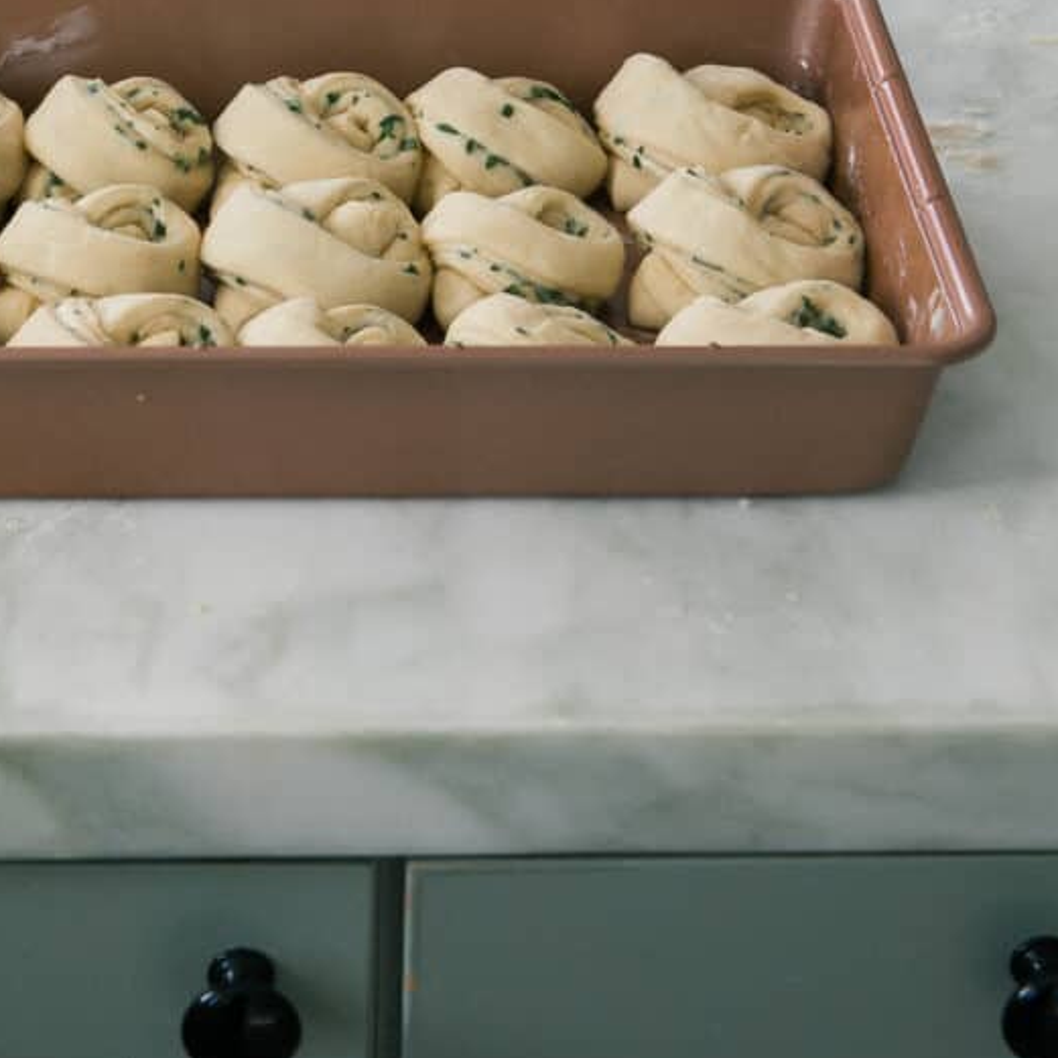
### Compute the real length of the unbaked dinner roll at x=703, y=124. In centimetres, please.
6.8

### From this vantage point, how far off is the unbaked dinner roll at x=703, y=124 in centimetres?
104.7

